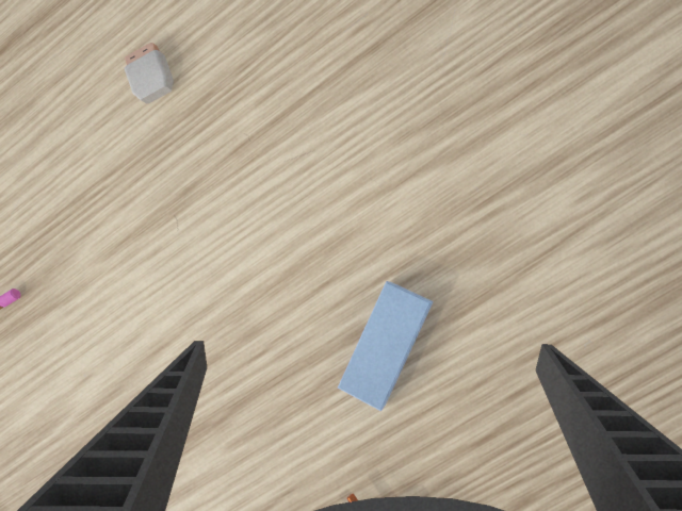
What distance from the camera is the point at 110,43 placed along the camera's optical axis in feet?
1.07

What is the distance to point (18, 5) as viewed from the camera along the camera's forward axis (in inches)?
13.66

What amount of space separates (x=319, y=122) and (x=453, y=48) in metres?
0.08

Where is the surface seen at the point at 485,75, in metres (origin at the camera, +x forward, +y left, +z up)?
(0.268, -0.075, 0.094)

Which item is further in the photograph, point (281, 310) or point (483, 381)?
point (281, 310)

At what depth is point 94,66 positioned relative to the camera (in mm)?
329

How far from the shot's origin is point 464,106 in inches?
10.63

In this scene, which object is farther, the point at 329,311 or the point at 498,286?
the point at 329,311

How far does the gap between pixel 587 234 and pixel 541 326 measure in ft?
0.16

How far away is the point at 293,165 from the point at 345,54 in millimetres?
68

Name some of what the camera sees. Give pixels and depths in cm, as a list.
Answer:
- plug [148,73]: 30.6 cm
- block [385,345]: 25.7 cm

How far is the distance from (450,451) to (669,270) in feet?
0.45

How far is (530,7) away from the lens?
0.27 m

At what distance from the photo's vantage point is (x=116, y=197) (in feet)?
1.05

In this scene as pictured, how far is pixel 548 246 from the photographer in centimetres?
25.6

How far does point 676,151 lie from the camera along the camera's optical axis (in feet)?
0.80

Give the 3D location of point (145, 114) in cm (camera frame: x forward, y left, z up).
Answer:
(31.7, 12.1, 8.7)

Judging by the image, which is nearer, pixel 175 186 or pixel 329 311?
pixel 329 311
